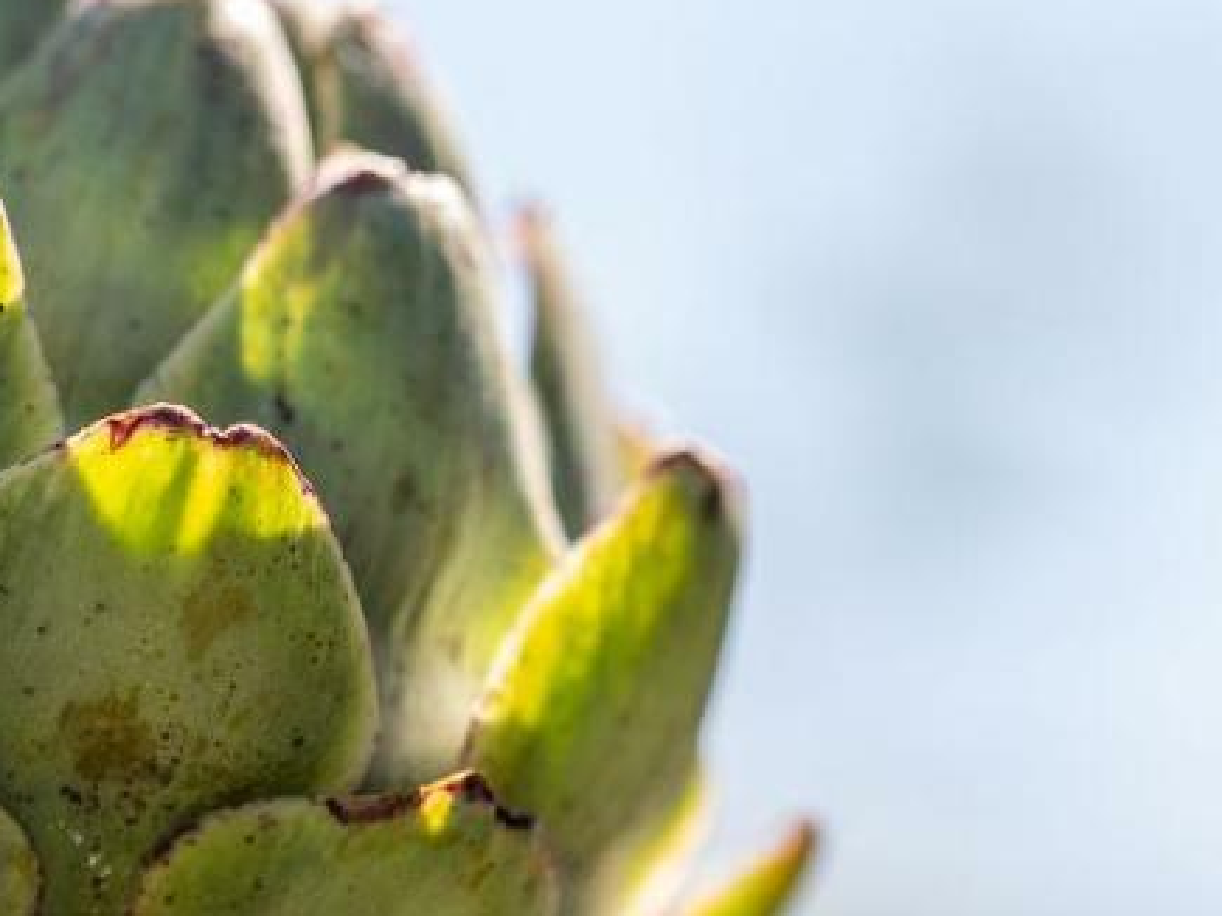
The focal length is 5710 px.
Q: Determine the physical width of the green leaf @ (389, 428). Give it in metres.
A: Just about 0.020 metres.
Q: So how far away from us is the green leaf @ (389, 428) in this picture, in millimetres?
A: It's 313 millimetres away.
